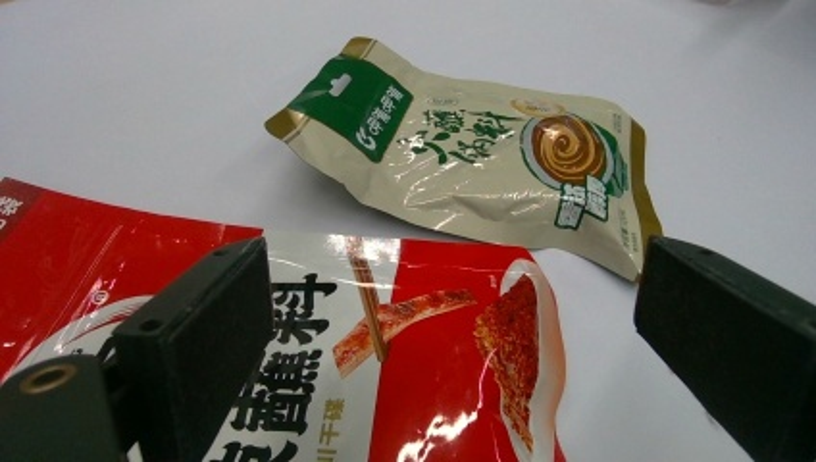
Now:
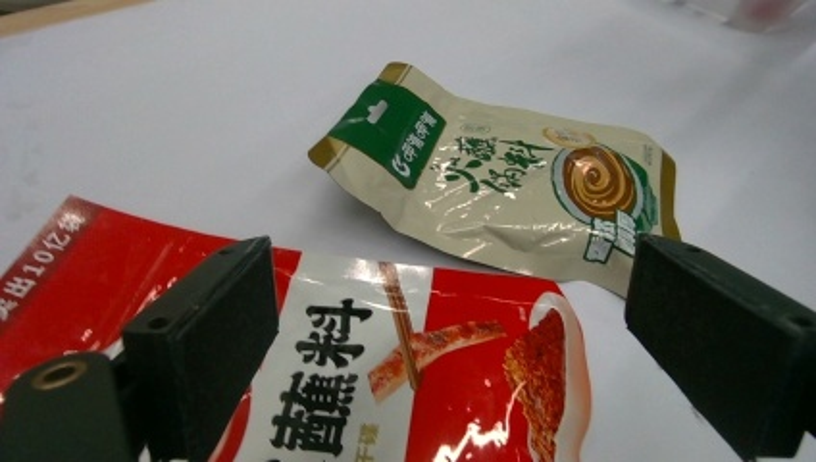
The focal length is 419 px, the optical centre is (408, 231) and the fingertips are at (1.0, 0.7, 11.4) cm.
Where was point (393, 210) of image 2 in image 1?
[358, 183]
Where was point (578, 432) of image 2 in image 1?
[552, 397]
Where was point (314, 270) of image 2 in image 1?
[277, 247]
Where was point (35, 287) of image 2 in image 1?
out of view
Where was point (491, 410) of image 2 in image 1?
[461, 378]
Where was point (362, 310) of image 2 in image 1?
[326, 285]
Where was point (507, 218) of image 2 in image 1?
[476, 188]
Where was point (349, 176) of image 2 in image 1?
[310, 147]
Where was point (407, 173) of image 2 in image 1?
[373, 146]
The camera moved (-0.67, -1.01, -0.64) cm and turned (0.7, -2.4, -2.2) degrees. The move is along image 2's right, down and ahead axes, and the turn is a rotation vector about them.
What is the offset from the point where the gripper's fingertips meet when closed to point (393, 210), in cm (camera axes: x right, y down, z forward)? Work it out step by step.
Match in image 1: (358, 183)
Lens distortion: small
Without the rotation = (358, 183) rotated by (-0.7, 2.4, 2.2) degrees = (378, 187)
Parallax in y = 187 - 210 = -23 px
Pixels from centre = 187 - 231 = -44 px
Depth = (focal length · move down - pixels from centre · move ahead) / parallax = (419 · (-1.01) - (-44) · (-0.64)) / (-23) = (-423.19 - 28.16) / (-23) = -451.35 / (-23) = 19.6 cm
Right of the camera = (x - centre x) · depth / focal length = (393 - 408) · 19.6 / 419 = -0.7 cm
Down from the camera = (y - centre y) · depth / focal length = (210 - 231) · 19.6 / 419 = -1.0 cm
Offset = (right, down, depth) - fingertips = (-0.7, -1.0, 19.6) - (1.0, 0.7, 11.4) = (-1.7, -1.7, 8.2) cm
Would closing now pinch that exact spot? no
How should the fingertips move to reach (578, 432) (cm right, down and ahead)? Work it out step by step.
Match in image 1: (552, 397)
Lens distortion: small
Without the rotation = (552, 397) rotated by (-0.7, 2.4, 2.2) degrees = (566, 411)
Parallax in y = 411 - 432 = -21 px
Pixels from centre = 411 - 231 = 180 px
Depth = (focal length · move down - pixels from centre · move ahead) / parallax = (419 · (-1.01) - 180 · (-0.64)) / (-21) = (-423.19 - (-115.2)) / (-21) = -307.99 / (-21) = 14.7 cm
Right of the camera = (x - centre x) · depth / focal length = (578 - 408) · 14.7 / 419 = 6.0 cm
Down from the camera = (y - centre y) · depth / focal length = (432 - 231) · 14.7 / 419 = 7.1 cm
Offset = (right, down, depth) - fingertips = (6.0, 7.1, 14.7) - (1.0, 0.7, 11.4) = (5.0, 6.4, 3.3) cm
Would closing now pinch that exact spot? no
